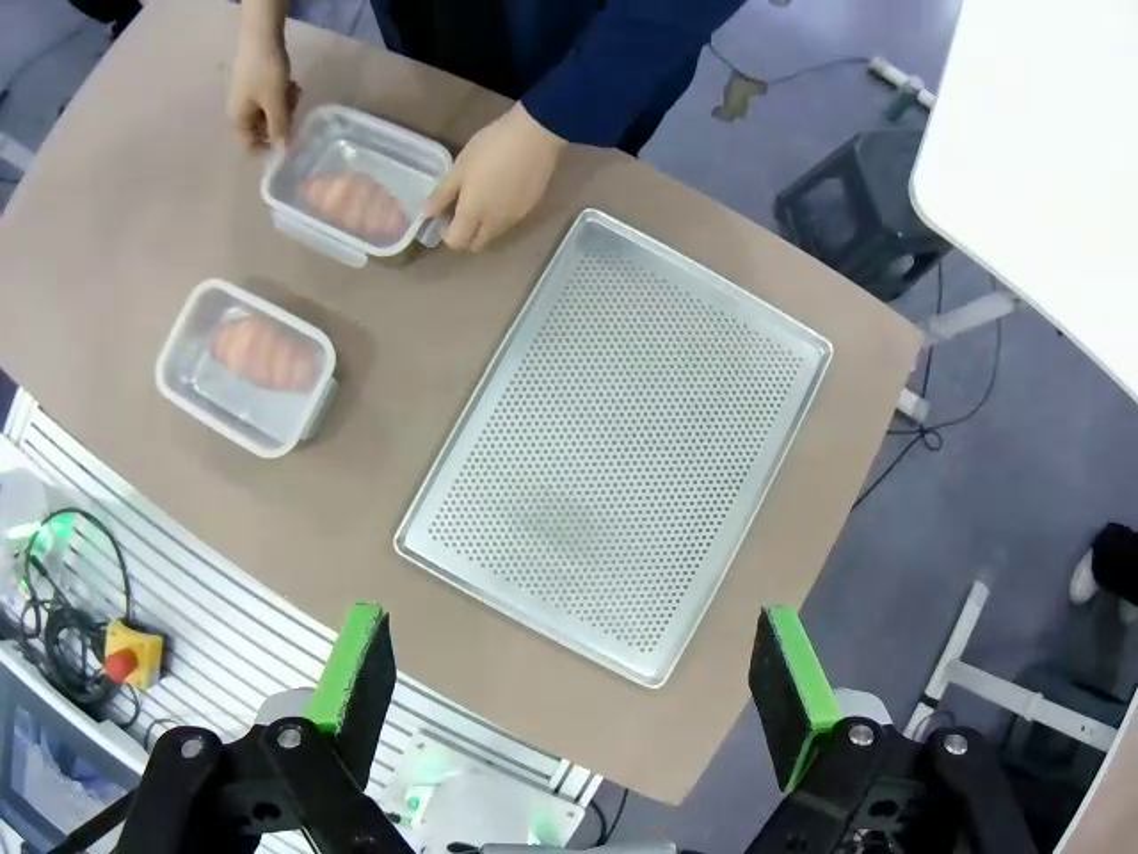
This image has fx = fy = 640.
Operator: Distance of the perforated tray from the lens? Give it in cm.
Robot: 63.6 cm.
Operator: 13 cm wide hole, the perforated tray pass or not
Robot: No.
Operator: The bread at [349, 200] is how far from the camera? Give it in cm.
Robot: 60.4 cm.
